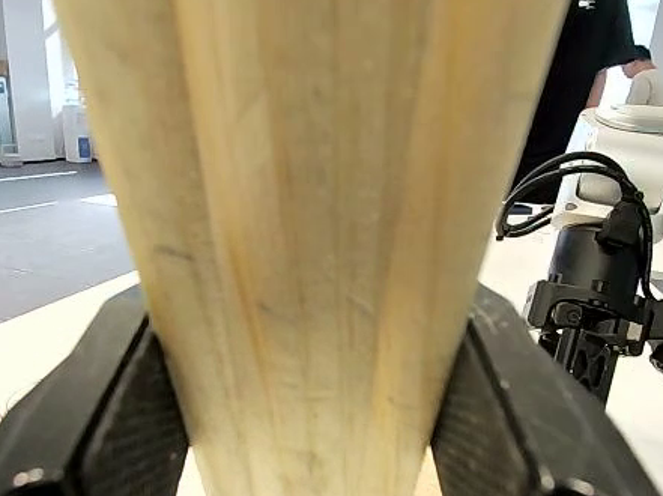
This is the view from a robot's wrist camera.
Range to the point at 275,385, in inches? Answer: 2.5 in
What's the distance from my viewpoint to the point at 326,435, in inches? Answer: 2.8 in
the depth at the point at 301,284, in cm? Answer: 5.6 cm
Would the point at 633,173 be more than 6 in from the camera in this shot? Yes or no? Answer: yes
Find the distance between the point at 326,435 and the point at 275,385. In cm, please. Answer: 1.3 cm
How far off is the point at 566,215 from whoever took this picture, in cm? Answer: 30.6 cm
